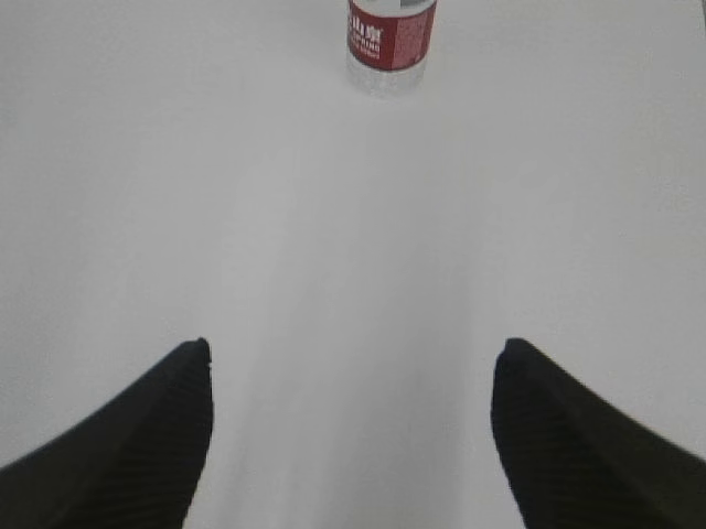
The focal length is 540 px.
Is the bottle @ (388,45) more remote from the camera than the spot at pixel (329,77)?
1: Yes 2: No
2: No

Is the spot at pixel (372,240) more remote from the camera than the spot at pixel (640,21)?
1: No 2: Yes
1: No

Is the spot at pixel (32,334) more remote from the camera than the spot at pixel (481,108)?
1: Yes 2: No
2: No

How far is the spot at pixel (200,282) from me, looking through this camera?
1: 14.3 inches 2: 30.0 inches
1: 14.3 inches

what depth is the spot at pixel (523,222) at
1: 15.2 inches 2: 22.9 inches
1: 15.2 inches

